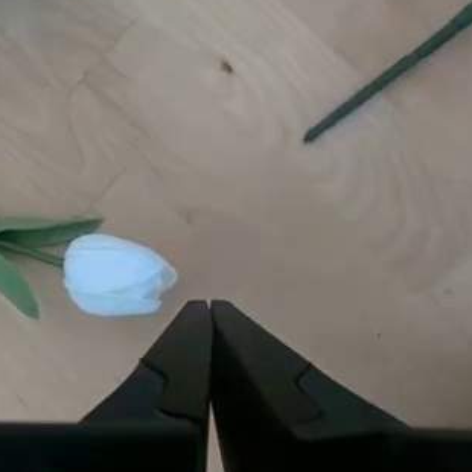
> Can I get the width of the white bud?
(1) 3 centimetres (2) 1 centimetre (3) 2 centimetres (4) 4 centimetres
(4)
